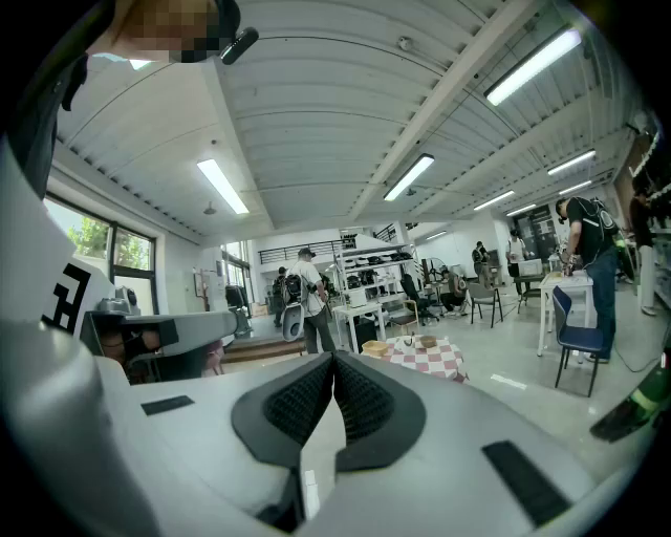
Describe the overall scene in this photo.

This is a wide fisheye view of a large, bright room with white walls, a ribbed white ceiling and long ceiling lights. Several people stand around the room, some wearing backpacks, among tables, chairs and shelves. The dark jaws of a gripper fill the lower middle of the view.

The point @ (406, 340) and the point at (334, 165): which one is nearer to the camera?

The point @ (406, 340).

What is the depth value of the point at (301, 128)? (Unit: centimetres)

136 cm.

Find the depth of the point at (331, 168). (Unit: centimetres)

215 cm.

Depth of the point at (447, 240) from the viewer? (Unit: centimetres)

532 cm.

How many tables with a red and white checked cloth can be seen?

Just one

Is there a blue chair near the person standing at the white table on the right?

Yes, a blue chair stands right next to that person.

